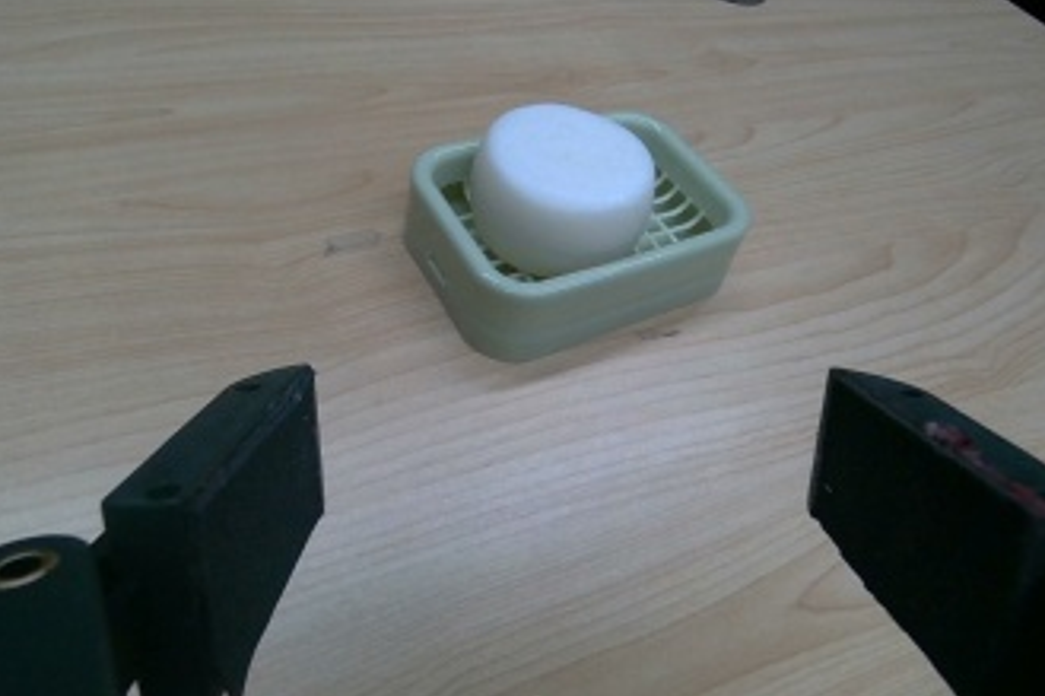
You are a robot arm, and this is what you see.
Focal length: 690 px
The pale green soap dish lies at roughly 231 mm from the camera.
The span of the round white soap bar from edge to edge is 63 mm.
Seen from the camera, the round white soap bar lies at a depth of 235 mm.
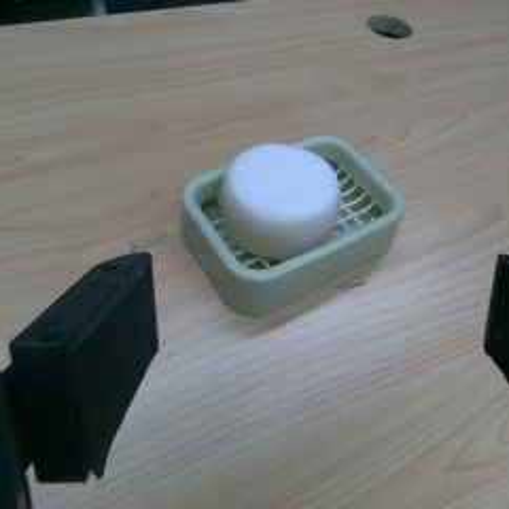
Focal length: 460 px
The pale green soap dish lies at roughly 233 mm from the camera.
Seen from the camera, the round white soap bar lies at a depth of 239 mm.
